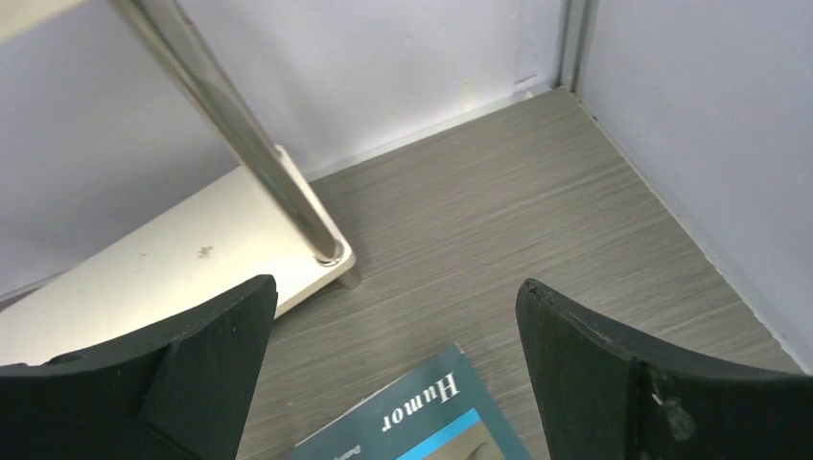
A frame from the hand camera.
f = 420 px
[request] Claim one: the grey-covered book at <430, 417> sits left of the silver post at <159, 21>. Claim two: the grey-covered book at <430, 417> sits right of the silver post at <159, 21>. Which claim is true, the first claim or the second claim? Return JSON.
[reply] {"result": "the second claim"}
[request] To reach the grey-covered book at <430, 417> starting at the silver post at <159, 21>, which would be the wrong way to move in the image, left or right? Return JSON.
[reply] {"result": "left"}
